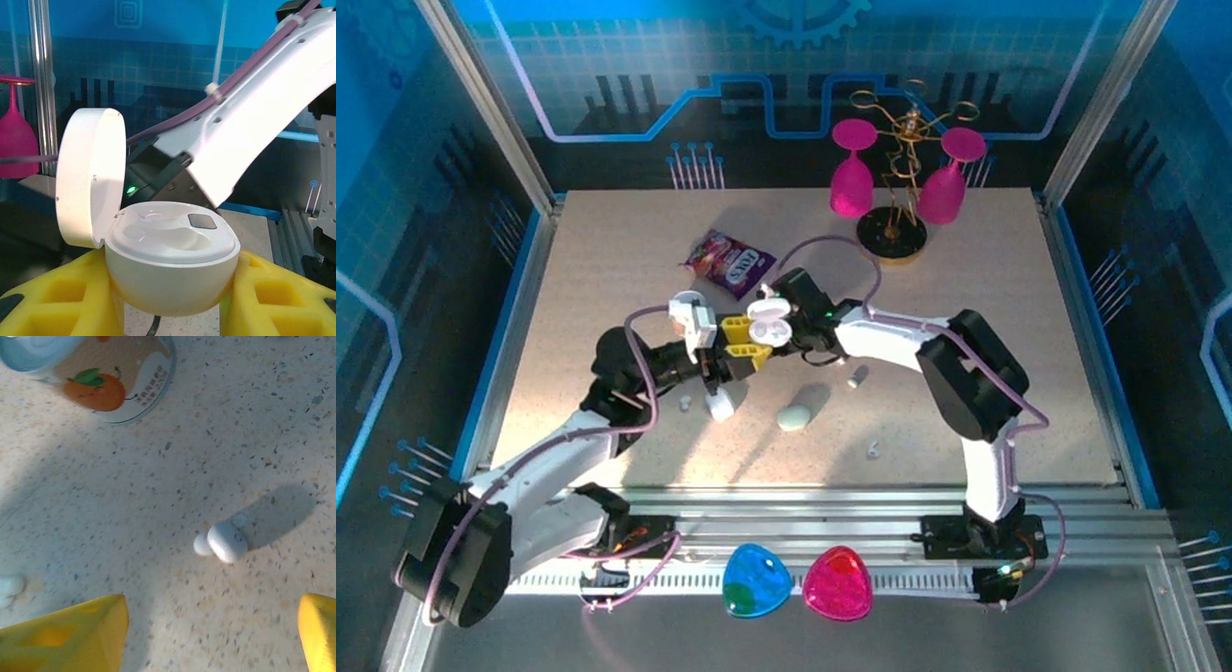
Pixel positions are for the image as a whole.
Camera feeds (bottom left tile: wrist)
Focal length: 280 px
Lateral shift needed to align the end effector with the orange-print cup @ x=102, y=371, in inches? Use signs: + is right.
-2.1

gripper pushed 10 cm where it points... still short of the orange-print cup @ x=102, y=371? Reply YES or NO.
NO

